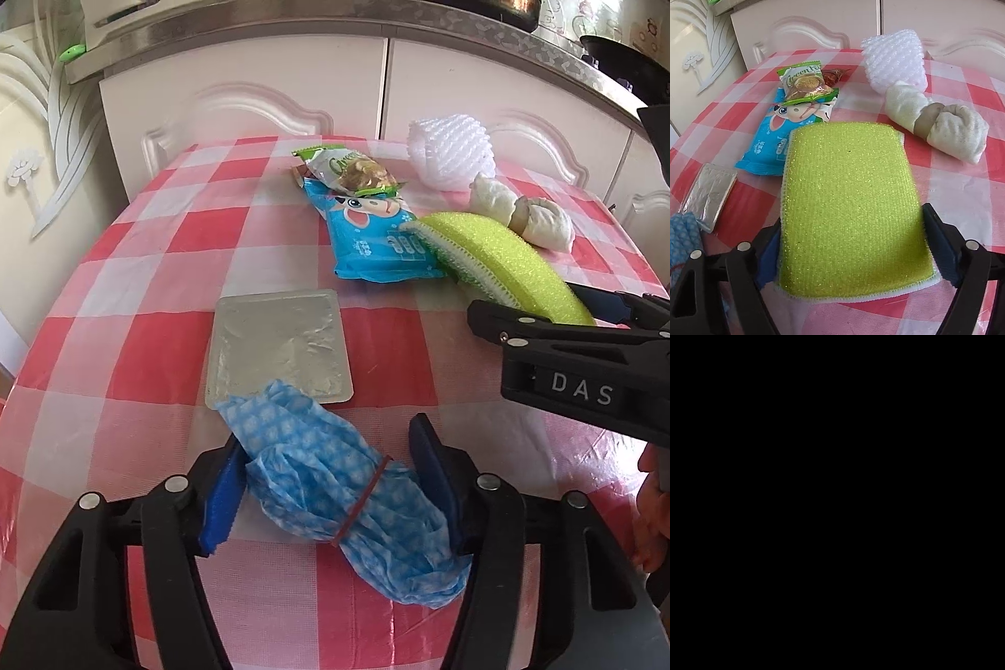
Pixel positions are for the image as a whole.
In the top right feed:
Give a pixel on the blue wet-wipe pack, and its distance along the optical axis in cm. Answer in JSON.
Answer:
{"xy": [781, 139], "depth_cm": 15.4}

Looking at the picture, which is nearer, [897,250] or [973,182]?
[897,250]

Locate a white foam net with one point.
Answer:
(895,60)

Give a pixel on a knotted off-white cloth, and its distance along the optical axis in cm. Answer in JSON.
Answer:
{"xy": [940, 127], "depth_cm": 12.2}

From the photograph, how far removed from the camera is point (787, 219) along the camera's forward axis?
0.095 metres

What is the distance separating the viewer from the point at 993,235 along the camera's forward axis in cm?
9.1

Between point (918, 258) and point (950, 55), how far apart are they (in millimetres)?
319

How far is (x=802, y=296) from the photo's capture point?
0.075 m

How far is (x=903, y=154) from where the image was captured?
11.9cm

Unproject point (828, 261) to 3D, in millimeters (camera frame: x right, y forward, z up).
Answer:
(-5, 83, -46)

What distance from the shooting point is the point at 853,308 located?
0.288 feet

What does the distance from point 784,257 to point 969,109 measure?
16.3cm

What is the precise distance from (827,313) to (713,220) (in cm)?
11.3

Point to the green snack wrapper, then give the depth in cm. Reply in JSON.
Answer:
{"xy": [806, 84], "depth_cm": 17.2}

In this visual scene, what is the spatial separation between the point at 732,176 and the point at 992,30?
403mm

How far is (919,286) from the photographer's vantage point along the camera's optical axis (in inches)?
2.98

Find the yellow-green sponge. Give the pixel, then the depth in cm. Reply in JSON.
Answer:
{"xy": [852, 197], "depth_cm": 9.9}

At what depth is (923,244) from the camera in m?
0.085

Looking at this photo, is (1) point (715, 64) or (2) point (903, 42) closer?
(2) point (903, 42)

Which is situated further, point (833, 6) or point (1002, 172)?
point (833, 6)

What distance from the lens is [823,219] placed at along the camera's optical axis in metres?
0.093

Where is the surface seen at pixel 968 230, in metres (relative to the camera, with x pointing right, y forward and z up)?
(0.088, 0.099, -0.046)
